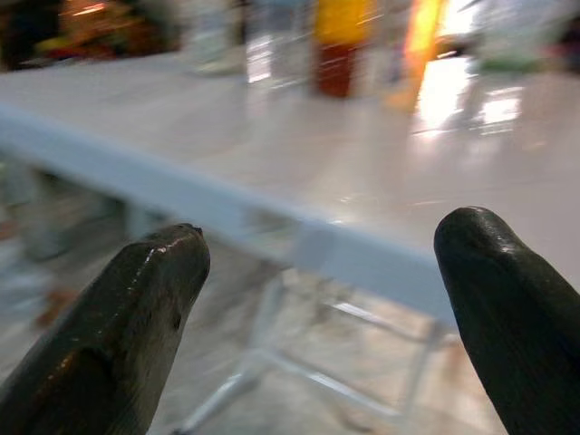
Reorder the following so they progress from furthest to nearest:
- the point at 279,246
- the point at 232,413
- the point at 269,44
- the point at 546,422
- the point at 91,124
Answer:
the point at 232,413
the point at 269,44
the point at 91,124
the point at 279,246
the point at 546,422

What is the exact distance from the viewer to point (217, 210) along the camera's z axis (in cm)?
26.2

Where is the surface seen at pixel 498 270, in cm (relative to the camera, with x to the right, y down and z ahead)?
(4.2, 1.1, 7.3)

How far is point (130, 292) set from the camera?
0.063 meters

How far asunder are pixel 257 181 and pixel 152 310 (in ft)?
0.712

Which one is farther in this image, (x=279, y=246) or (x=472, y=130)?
(x=472, y=130)

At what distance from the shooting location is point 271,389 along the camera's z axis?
91.6 centimetres

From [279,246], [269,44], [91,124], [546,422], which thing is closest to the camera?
[546,422]

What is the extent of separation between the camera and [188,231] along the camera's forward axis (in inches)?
3.61

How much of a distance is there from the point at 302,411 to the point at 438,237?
0.913 meters

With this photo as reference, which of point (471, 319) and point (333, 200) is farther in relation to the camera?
point (333, 200)

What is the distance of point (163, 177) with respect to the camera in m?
0.286

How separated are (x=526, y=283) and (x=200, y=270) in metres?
0.075

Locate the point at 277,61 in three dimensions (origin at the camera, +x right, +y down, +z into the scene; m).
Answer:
(-0.015, -0.201, 0.485)

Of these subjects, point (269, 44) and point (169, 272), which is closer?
point (169, 272)

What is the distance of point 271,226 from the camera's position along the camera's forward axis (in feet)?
0.802

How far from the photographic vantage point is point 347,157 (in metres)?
0.329

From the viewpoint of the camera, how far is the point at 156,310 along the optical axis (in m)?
0.070

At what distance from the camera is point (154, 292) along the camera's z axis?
0.227 feet

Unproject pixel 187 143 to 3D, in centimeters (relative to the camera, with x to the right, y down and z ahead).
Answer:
(-9.1, -6.2, 32.9)

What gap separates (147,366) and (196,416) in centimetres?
91.1

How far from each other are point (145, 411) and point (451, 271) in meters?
0.075

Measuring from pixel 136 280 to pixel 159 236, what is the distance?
0.017m
